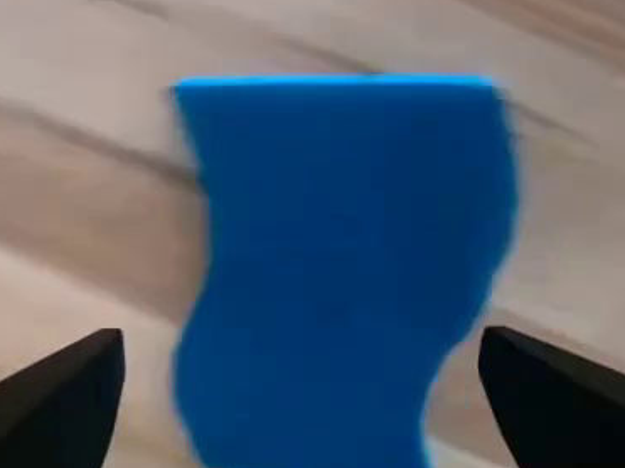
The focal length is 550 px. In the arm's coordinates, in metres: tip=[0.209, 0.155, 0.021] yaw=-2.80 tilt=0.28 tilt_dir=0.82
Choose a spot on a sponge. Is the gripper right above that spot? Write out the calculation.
Sponge: pixel (342, 271)
Spot straight below the gripper: (332, 277)
Offset right in the picture: about 0.003 m
Offset up in the picture: about 0.001 m
Picture right, in the arm's axes = (cos(yaw), sin(yaw)) = (cos(-2.80), sin(-2.80)) = (-0.942, -0.335)
Picture up, in the arm's axes = (-sin(yaw), cos(yaw)) = (0.335, -0.942)
Move = offset right * picture right + offset up * picture up = 0.003 * (-0.942, -0.335) + 0.001 * (0.335, -0.942) = (-0.002, -0.002) m
Goal = tip + move = (0.209, 0.155) + (-0.002, -0.002) = (0.207, 0.153) m
Length of the move = sqrt((-0.002)^2 + (-0.002)^2) = 0.003 m
Lined up (within 0.02 m)? 0.003 < 0.02, so yes
